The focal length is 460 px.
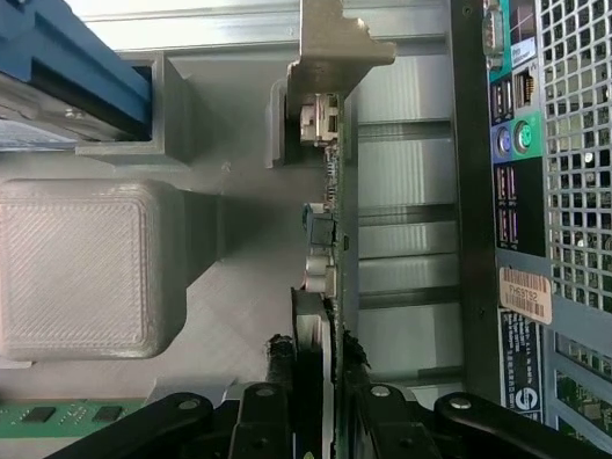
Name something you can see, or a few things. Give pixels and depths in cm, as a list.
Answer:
- thin card [325, 238]: 14.3 cm
- grey block [75, 264]: 6.9 cm

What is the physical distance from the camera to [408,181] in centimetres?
21.8

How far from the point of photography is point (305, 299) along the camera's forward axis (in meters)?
0.15

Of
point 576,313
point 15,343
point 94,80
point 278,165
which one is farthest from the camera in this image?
point 278,165

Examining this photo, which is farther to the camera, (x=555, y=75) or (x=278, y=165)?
(x=278, y=165)

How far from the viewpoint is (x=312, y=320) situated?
0.464 feet

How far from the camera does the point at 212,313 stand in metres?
0.21

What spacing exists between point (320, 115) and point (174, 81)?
0.269 feet

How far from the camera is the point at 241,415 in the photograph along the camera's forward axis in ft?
0.31

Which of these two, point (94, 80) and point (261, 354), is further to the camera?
point (261, 354)

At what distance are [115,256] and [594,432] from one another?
0.619 ft

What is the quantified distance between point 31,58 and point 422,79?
0.558 feet

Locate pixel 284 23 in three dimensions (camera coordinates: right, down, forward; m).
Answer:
(-0.010, -0.097, 0.211)

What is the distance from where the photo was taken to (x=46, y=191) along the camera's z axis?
69mm

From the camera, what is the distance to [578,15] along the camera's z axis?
142mm

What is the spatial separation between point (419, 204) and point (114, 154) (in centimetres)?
13.7

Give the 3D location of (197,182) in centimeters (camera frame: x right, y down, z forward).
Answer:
(-5.0, -2.2, 20.9)

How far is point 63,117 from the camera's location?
0.414 ft
